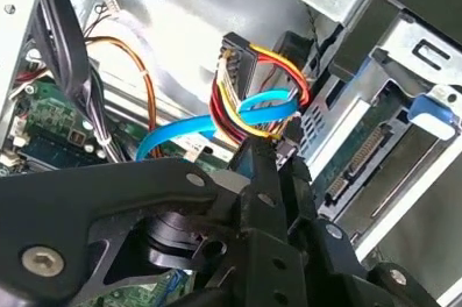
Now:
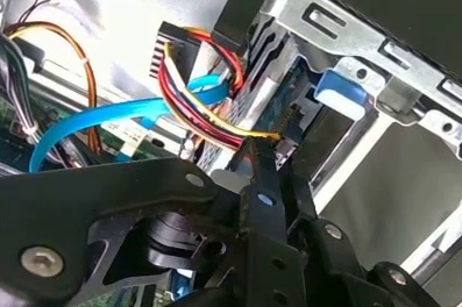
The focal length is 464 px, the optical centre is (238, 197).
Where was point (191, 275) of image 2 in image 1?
on the gripper
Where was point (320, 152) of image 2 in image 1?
[403, 167]
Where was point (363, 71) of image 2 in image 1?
[454, 96]
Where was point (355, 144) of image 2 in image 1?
[436, 159]
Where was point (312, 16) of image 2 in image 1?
[421, 51]
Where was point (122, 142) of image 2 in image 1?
[185, 151]
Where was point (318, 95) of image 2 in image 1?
[413, 118]
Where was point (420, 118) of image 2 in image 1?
out of view
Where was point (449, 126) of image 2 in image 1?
out of view
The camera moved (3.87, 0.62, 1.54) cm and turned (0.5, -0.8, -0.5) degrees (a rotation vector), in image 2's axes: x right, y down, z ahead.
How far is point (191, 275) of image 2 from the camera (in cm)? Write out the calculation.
Match in image 1: it moves with the camera, so can't triangulate
Depth ~ 11.2 cm
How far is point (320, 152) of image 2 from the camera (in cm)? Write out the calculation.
Match in image 1: (403, 167)
Lens distortion: small
With the camera's turn undone = (403, 167) rotated by (-0.5, 0.8, 0.5) degrees = (410, 172)
Shift in x = 410 - 320 = 90 px
Pixels from centre = 410 - 238 = 172 px
Depth = (focal length * move right - pixels from centre * move ahead) / shift = (464 * 3.87 - 172 * 1.54) / 90 = (1795.68 - 264.88) / 90 = 1530.8 / 90 = 17.0 cm
